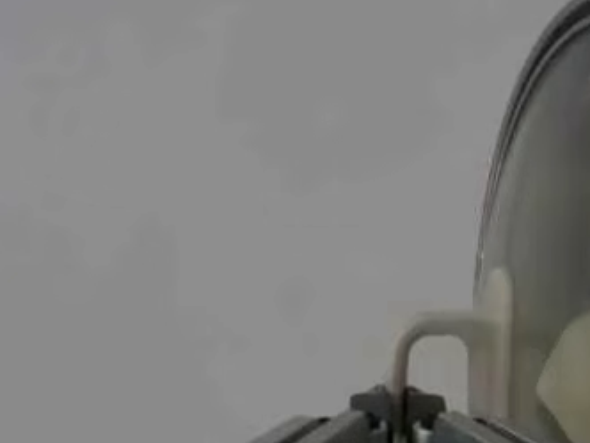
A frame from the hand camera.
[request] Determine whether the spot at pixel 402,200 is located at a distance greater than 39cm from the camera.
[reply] yes
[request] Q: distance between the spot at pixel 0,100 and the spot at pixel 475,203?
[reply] 44.3cm
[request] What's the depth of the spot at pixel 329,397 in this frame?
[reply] 51.6cm
